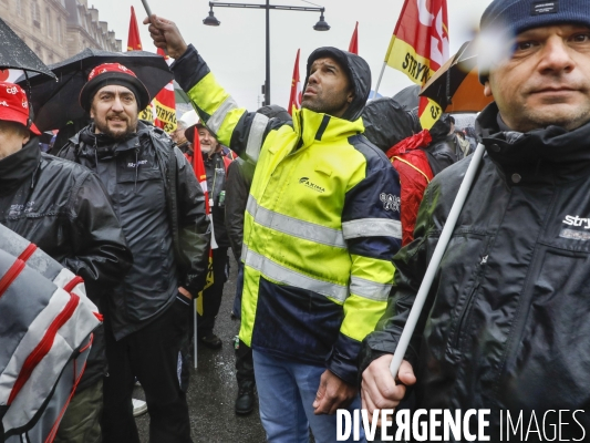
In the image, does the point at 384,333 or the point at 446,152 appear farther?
the point at 446,152

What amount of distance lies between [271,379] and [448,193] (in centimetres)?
129

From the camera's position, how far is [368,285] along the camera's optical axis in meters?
1.93

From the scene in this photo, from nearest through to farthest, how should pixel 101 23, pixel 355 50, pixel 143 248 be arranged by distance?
pixel 143 248, pixel 355 50, pixel 101 23

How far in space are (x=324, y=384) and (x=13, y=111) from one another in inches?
72.8

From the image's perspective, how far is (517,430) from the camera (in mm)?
1054

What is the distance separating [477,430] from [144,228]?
2129 millimetres

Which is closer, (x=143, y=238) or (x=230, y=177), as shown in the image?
(x=143, y=238)

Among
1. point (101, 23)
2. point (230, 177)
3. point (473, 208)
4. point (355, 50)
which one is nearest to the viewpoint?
point (473, 208)

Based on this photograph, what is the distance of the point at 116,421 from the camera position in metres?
2.68

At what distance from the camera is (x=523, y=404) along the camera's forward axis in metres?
1.04

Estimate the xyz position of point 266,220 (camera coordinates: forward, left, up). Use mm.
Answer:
(2159, 133, 3)

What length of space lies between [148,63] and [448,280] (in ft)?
12.7

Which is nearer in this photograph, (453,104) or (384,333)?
(384,333)

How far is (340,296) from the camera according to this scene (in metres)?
2.07

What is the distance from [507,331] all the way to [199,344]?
4.22 metres

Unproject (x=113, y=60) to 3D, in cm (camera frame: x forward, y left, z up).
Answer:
(405, 157, 139)

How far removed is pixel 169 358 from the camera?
2744 millimetres

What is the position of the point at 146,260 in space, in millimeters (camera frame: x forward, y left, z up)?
(2716, 860, -228)

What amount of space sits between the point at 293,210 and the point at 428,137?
1.84m

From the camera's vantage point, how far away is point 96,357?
88.2 inches

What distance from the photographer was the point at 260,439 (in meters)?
3.25

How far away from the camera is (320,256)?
6.72 feet
